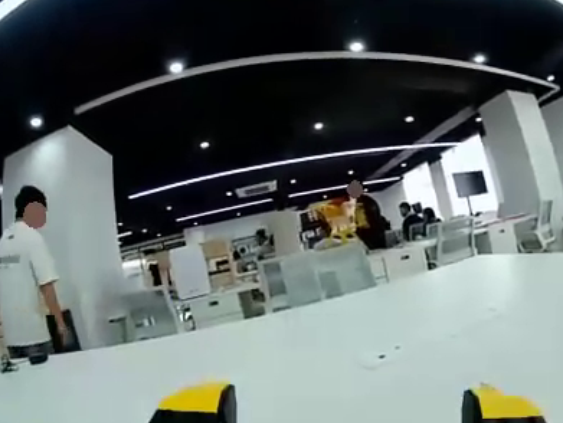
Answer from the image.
Q: how far away is pixel (304, 143) from the camera in this shot
A: 499 cm
Q: how far away is pixel (418, 98) from the camera in this shot
A: 387 cm
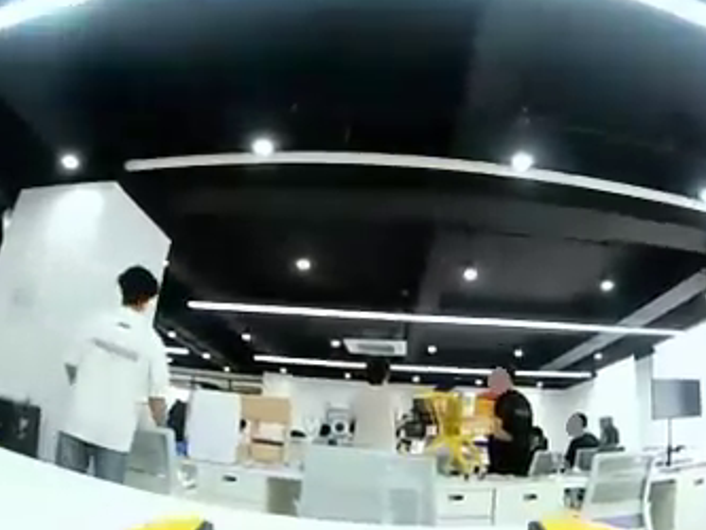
Q: how far away is pixel (403, 302) from the camera in this shot
A: 547 cm
Q: how far away is pixel (450, 314) from the camera in this shot
A: 557 cm
